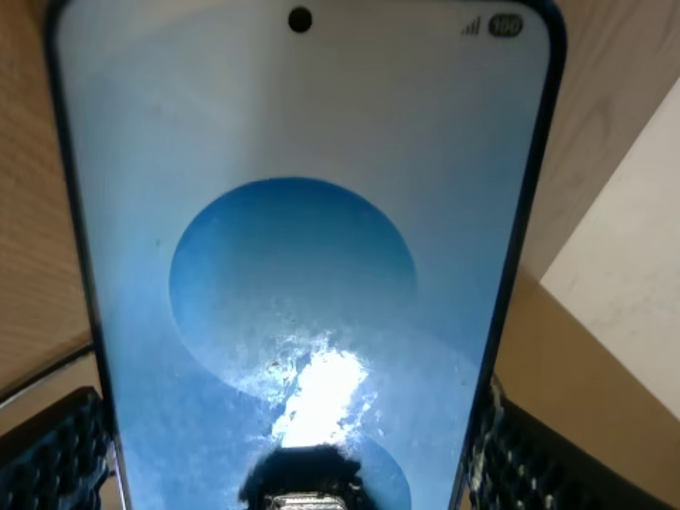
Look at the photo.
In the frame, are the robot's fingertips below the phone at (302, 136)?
yes
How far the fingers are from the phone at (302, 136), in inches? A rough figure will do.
2 inches
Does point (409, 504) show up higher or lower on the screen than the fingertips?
lower
